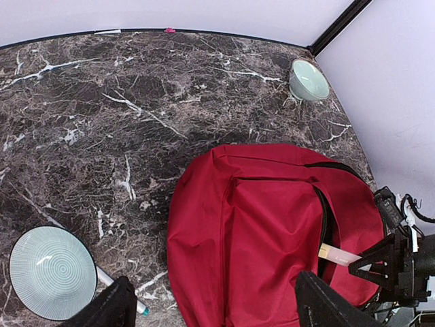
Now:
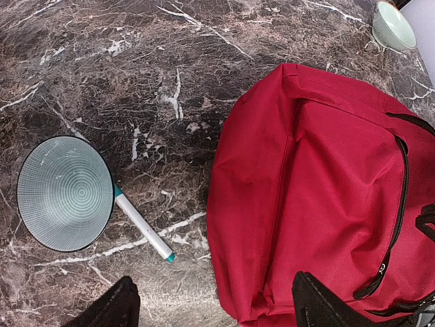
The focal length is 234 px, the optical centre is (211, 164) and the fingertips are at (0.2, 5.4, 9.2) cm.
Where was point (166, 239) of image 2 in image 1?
[139, 297]
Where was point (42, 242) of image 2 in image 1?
[39, 314]
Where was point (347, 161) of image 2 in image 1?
[274, 217]
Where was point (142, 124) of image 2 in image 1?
[103, 206]
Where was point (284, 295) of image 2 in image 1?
[243, 323]
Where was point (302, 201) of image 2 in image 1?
[244, 253]
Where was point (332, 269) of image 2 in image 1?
[277, 298]
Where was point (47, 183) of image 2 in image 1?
[33, 264]
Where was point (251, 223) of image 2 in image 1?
[204, 275]
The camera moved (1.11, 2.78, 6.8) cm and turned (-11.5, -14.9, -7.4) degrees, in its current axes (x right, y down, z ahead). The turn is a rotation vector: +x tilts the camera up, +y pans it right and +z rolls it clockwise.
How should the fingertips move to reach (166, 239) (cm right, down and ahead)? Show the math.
In image 1: (139, 297)
Lens distortion: too large to triangulate
Depth ≈ 25.1 cm
Right of the camera ≈ -5.1 cm
Down from the camera ≈ 8.4 cm
Offset = (right, down, depth) - fingertips = (-5.1, 8.4, 25.1) - (0.2, 5.4, 9.2) = (-5.3, 3.0, 15.9) cm
Between the fingers? no
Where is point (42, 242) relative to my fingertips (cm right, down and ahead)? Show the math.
In image 1: (39, 314)
Lens distortion: too large to triangulate
Depth ≈ 17.6 cm
Right of the camera ≈ -16.4 cm
Down from the camera ≈ 7.5 cm
Offset = (right, down, depth) - fingertips = (-16.4, 7.5, 17.6) - (0.2, 5.4, 9.2) = (-16.6, 2.1, 8.4) cm
Between the fingers? no
